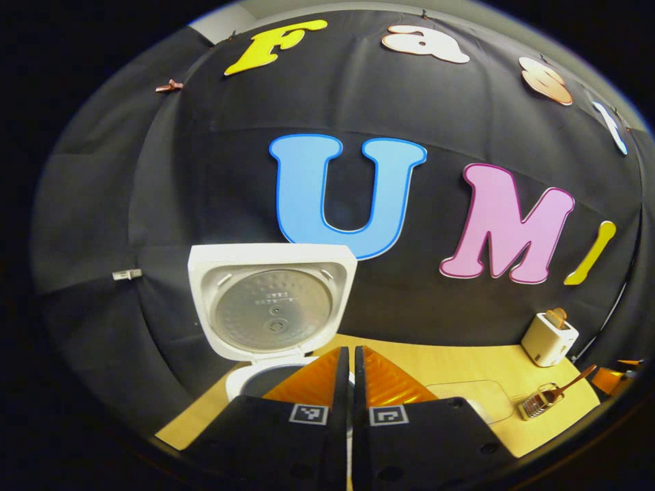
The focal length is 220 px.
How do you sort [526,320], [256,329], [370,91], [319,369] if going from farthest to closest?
[526,320]
[370,91]
[256,329]
[319,369]

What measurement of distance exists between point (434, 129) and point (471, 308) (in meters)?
0.529

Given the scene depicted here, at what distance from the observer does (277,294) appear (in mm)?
303

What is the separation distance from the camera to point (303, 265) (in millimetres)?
300

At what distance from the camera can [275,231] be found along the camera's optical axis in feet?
1.711

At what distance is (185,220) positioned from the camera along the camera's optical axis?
572 mm

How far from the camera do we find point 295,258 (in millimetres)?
276

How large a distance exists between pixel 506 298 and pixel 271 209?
0.690 metres

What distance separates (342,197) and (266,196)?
181mm

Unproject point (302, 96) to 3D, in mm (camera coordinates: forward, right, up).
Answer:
(390, -71, 386)

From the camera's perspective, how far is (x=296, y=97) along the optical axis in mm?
393

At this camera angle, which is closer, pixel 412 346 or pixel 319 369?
pixel 319 369

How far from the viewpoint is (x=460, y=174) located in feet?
1.217

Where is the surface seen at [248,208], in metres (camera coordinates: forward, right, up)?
(0.517, -0.201, 0.105)

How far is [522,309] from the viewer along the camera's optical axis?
1.461 ft

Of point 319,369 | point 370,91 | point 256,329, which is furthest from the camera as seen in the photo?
point 370,91

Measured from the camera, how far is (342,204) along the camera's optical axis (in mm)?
461

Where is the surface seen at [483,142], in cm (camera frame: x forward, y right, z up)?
(32.6, 31.8, 25.6)

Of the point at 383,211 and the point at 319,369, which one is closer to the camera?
the point at 319,369

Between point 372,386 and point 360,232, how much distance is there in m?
0.407

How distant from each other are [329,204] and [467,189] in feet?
0.986

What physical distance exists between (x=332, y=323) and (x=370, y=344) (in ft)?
1.185

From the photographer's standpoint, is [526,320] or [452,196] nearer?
[452,196]
